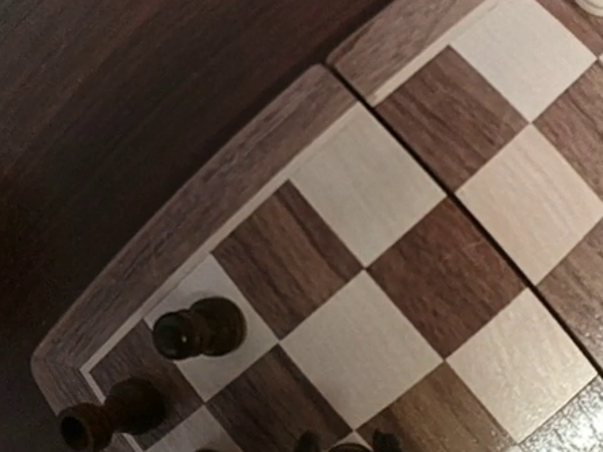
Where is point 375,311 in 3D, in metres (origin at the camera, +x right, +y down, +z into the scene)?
(0.018, 0.021, 0.112)

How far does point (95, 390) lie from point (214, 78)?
11.4 cm

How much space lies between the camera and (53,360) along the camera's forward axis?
0.137m

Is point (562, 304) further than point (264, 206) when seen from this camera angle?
No

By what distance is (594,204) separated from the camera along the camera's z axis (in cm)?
9.9

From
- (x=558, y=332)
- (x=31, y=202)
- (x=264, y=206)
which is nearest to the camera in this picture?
(x=558, y=332)

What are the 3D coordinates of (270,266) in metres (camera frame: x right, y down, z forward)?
(-0.008, 0.010, 0.119)

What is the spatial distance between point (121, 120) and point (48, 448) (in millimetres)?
144

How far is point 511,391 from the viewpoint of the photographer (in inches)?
3.97

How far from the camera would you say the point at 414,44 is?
115 mm

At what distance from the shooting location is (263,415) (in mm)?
117

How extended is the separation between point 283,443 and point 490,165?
9.1 cm

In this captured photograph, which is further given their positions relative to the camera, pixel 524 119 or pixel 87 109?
pixel 87 109

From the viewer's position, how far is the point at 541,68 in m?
0.105

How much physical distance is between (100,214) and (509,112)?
0.480ft

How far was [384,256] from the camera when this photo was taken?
0.368 feet

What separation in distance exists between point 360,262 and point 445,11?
2.87 inches

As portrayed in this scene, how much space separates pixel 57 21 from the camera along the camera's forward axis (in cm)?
18.5

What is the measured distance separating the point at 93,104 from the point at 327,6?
0.334 feet

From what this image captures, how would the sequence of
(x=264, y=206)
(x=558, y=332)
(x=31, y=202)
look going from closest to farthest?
(x=558, y=332)
(x=264, y=206)
(x=31, y=202)

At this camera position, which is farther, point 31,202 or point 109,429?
point 31,202

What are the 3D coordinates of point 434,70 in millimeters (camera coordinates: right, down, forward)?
(35, -41, 113)

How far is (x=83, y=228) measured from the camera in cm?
16.8
